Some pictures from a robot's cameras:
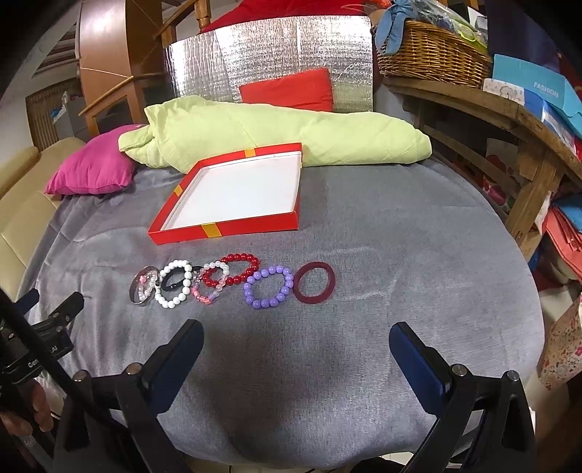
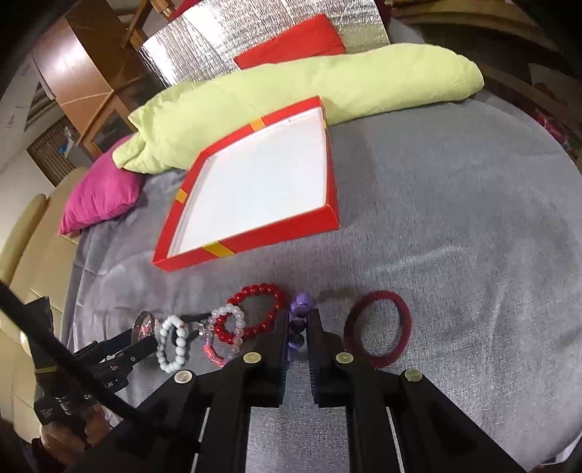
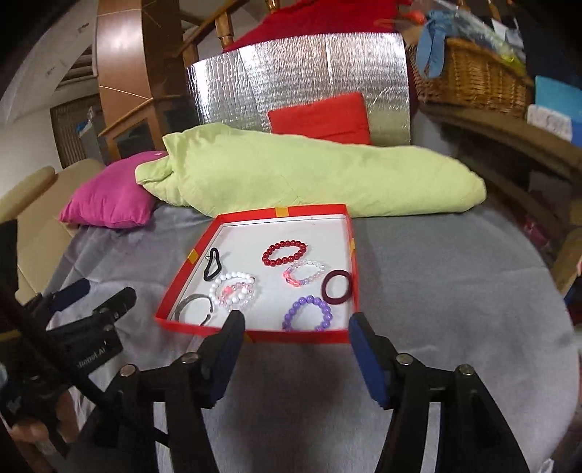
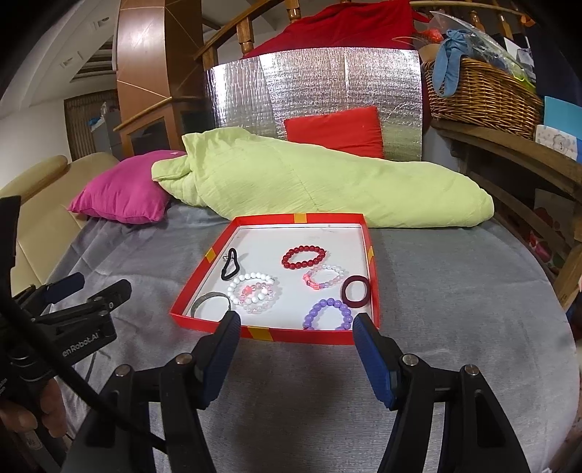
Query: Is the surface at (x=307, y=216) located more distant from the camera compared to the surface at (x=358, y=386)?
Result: yes
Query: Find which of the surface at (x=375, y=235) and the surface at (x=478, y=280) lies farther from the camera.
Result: the surface at (x=375, y=235)
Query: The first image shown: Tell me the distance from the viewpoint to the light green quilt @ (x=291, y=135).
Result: 0.463 m
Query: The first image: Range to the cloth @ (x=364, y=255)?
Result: 0.274 m
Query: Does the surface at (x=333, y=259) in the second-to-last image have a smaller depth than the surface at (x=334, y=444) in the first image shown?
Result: no
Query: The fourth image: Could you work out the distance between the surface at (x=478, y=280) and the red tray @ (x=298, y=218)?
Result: 0.359 m
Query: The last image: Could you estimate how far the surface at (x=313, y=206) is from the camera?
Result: 0.457 m
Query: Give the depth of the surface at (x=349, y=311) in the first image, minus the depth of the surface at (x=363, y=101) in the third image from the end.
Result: -0.062 m
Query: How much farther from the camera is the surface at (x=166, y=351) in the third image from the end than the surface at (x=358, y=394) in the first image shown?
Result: 0.037 m
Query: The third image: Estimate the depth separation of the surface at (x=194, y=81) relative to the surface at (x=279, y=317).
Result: 0.494 m
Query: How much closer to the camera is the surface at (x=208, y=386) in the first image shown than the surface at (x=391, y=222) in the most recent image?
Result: 0.233 m
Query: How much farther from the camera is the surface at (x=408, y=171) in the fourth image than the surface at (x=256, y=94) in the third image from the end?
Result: 0.107 m
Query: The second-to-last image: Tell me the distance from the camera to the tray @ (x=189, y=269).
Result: 0.354 m
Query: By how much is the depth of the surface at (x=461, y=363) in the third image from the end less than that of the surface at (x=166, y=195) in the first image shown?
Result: 0.364 m
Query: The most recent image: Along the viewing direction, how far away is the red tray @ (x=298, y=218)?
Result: 0.445 m
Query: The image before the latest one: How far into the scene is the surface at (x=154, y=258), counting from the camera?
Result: 0.429 m
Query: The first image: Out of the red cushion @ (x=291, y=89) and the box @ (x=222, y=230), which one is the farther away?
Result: the red cushion
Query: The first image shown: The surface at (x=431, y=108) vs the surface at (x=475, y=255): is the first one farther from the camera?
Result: yes
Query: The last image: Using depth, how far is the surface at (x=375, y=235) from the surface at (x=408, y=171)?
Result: 0.179 m
